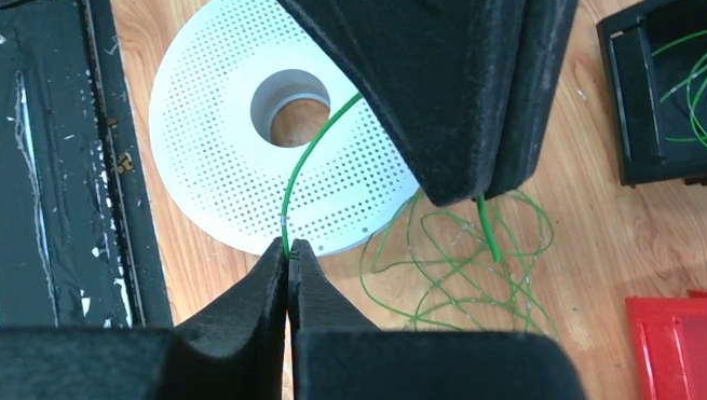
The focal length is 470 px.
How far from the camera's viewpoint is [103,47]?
0.404m

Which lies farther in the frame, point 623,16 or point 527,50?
point 623,16

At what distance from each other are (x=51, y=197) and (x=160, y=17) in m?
0.184

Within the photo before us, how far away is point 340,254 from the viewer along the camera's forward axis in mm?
361

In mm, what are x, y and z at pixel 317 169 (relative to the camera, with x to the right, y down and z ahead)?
(-24, -20, 301)

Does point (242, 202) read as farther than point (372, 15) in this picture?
Yes

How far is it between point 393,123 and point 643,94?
0.988ft

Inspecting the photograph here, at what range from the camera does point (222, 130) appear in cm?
30.6

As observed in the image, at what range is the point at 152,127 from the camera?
31.0cm

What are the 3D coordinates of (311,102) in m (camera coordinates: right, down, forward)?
(-0.035, -0.079, 0.373)

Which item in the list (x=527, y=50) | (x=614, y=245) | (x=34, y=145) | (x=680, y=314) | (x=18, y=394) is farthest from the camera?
(x=34, y=145)

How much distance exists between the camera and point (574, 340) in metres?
0.346

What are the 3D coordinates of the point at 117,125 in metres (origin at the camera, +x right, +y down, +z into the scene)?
(-0.214, -0.067, 0.400)

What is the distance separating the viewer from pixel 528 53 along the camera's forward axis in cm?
7.2

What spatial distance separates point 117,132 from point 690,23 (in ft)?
1.481

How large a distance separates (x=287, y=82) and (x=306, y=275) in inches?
9.85

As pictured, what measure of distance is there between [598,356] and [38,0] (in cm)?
55.3

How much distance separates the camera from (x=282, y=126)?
14.68 inches

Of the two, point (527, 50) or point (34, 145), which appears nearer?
point (527, 50)

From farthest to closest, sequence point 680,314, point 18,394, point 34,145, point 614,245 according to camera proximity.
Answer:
1. point 34,145
2. point 614,245
3. point 680,314
4. point 18,394

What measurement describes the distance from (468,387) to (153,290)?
1.260ft

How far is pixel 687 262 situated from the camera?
349mm

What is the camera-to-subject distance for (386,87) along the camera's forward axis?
0.087 meters
